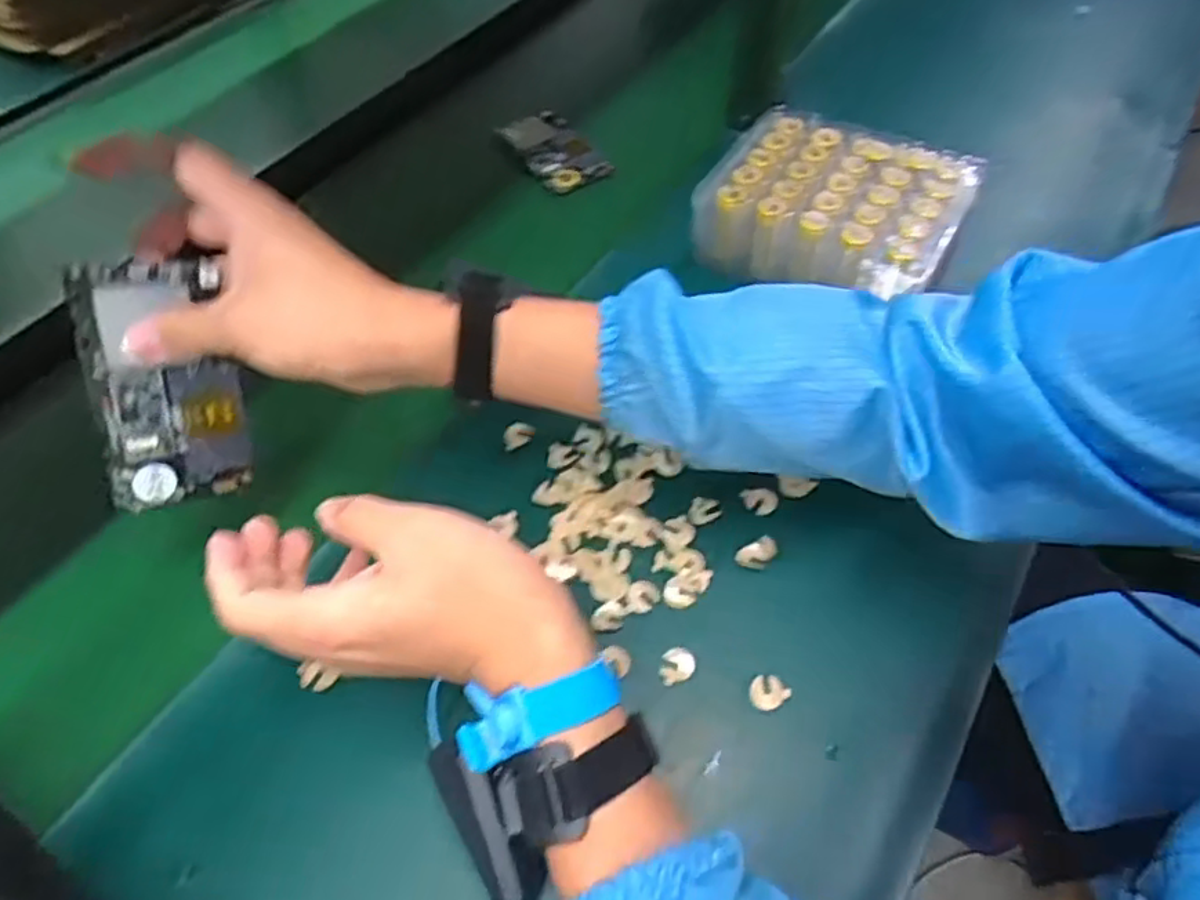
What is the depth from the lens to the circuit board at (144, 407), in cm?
39.8
